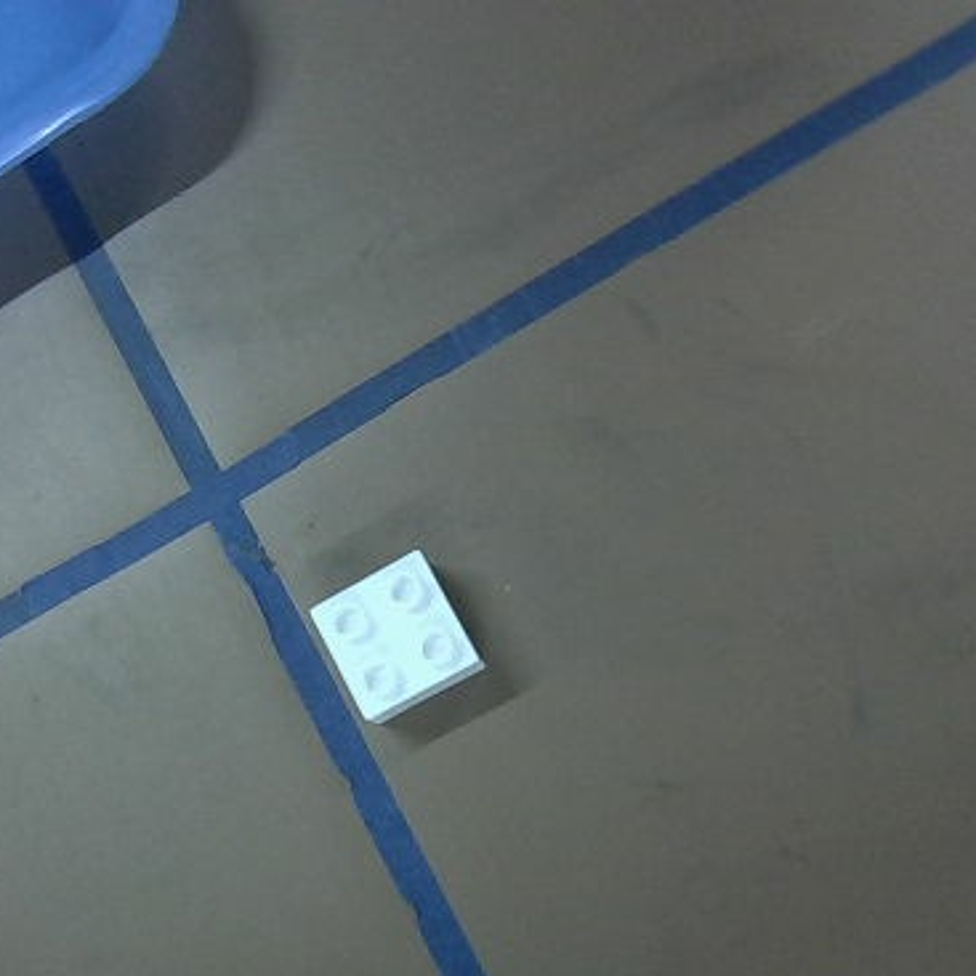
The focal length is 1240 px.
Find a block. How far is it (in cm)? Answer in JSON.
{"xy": [397, 644], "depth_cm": 30.4}
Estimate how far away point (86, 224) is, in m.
0.357
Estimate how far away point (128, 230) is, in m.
0.353
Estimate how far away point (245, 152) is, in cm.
34.7
